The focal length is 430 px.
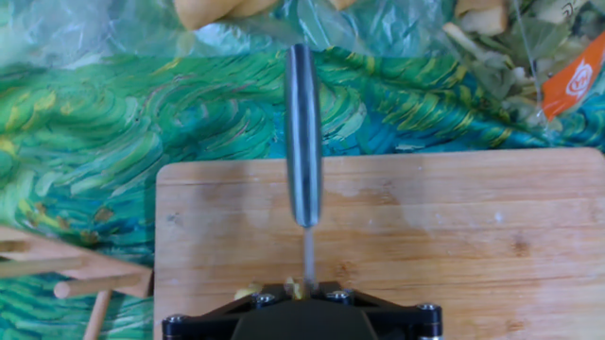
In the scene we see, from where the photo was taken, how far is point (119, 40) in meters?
0.338

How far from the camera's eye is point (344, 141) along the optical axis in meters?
0.327

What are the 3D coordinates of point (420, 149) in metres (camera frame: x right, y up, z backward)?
(0.086, 0.020, -0.325)

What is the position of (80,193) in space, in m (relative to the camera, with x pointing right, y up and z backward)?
(-0.172, -0.013, -0.327)

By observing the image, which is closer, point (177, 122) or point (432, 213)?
point (432, 213)

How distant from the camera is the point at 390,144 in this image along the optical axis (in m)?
0.326

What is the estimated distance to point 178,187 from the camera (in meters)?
0.318

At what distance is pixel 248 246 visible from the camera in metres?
0.313

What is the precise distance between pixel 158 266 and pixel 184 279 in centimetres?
2.1

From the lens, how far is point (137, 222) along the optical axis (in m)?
0.324

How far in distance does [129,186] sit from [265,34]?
6.21 inches

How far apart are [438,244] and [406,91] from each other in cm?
11.7

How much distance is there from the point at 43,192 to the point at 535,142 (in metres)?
0.376

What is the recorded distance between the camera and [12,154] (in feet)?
1.087

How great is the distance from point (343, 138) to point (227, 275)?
5.26 inches

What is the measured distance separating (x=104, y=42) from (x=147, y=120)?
7.2cm

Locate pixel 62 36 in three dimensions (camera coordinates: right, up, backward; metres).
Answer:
(-0.191, 0.109, -0.334)

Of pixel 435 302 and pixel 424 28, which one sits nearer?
pixel 435 302

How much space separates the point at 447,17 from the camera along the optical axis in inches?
13.01

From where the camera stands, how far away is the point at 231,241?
0.314 m
